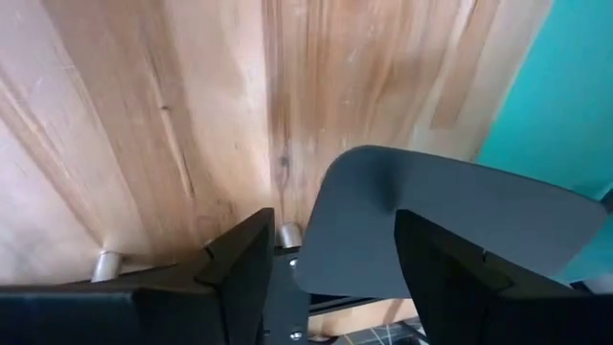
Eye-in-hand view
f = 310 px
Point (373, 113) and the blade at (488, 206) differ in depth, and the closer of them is the blade at (488, 206).
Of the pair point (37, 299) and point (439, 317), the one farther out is point (439, 317).
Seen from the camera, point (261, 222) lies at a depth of 9 cm.
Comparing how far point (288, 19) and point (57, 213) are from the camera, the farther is point (57, 213).
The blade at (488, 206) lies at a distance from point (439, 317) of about 5 cm.
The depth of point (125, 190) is 15 cm.
